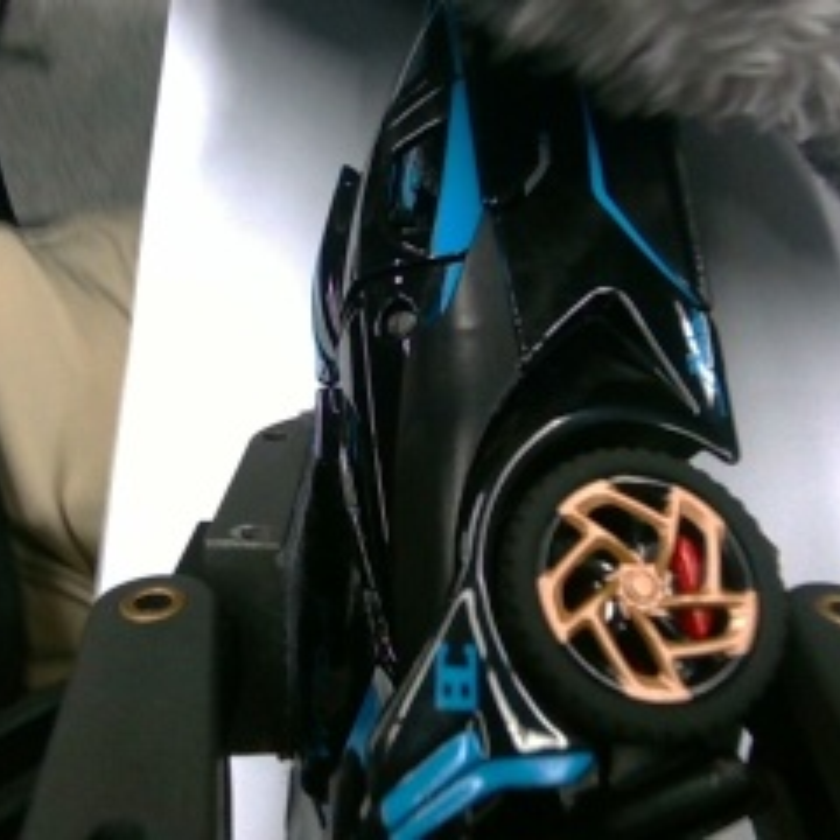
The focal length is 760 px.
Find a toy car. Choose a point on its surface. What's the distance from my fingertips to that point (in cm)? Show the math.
Where the fingertips would meet: pixel (437, 464), depth: about 11.2 cm
Toy car: pixel (572, 579), depth: about 6.6 cm
Ahead = object depth - fingertip depth = 6.6 - 11.2 = -4.6 cm
Right of the fingertips: about 0.8 cm
Down from the fingertips: about 0.7 cm
Total distance = sqrt(ahead^2 + right^2 + down^2) = sqrt((-4.6)^2 + 0.8^2 + 0.7^2) = 4.7 cm
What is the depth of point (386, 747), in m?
0.067
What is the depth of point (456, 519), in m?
0.071
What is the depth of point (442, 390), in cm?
7.5
